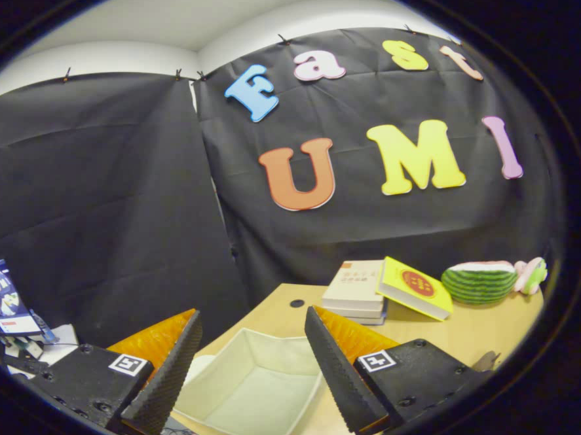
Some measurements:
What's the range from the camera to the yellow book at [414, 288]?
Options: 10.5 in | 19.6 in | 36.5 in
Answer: 19.6 in
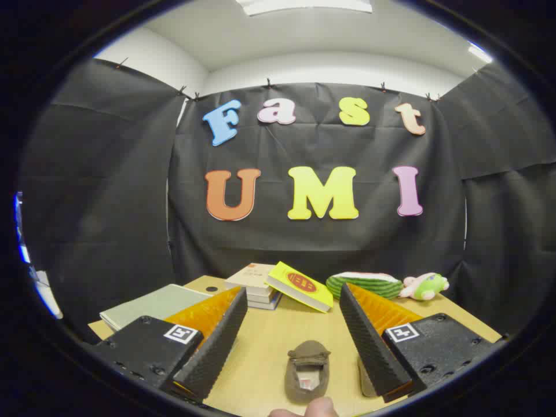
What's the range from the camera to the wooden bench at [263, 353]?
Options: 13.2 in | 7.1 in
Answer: 13.2 in
